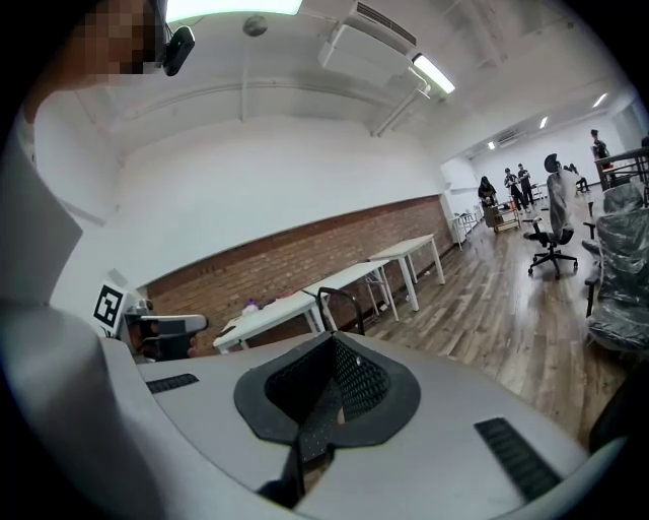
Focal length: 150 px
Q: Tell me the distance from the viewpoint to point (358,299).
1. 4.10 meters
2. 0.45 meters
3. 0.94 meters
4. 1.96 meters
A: 4
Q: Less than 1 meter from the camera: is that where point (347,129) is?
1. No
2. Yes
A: 1
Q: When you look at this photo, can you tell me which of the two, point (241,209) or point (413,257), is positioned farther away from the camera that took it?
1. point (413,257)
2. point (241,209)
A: 1
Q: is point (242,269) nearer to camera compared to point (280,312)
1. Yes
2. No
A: 2
